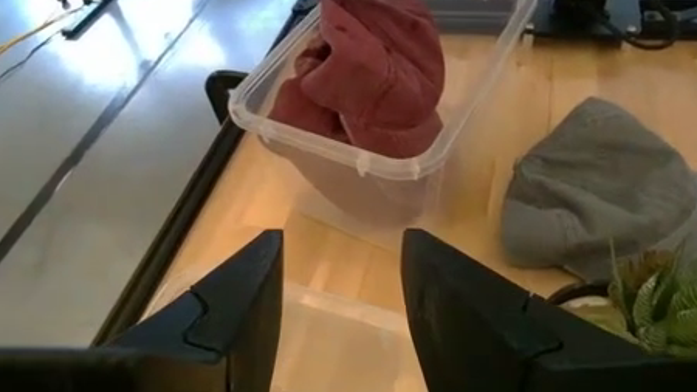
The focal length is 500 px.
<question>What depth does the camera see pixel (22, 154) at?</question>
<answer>194.9cm, roughly.</answer>
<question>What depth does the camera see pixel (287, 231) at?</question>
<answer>50.5cm, roughly.</answer>
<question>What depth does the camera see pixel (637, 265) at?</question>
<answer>34.7cm, roughly.</answer>
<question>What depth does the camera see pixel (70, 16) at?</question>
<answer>262.7cm, roughly.</answer>
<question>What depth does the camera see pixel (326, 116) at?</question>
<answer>40.6cm, roughly.</answer>
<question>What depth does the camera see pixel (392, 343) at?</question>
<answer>42.2cm, roughly.</answer>
